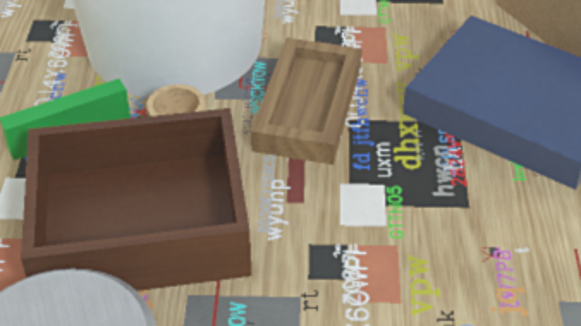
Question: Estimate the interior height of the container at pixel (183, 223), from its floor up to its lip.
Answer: 0.03 m

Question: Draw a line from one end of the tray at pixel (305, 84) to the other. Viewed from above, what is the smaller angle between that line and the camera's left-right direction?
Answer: 77°

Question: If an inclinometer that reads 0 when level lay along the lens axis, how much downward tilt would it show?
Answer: 46°

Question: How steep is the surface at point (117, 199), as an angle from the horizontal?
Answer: 0°

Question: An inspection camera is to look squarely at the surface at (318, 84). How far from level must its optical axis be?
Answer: 90°

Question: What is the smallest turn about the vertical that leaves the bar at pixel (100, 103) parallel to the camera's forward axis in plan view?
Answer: 62°

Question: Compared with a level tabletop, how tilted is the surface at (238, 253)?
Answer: 90°

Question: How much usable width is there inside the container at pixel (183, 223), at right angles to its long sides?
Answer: 0.08 m

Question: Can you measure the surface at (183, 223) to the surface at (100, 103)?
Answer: 0.09 m

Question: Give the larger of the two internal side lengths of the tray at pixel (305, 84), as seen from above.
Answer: 0.07 m

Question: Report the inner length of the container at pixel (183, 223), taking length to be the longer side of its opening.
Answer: 0.09 m

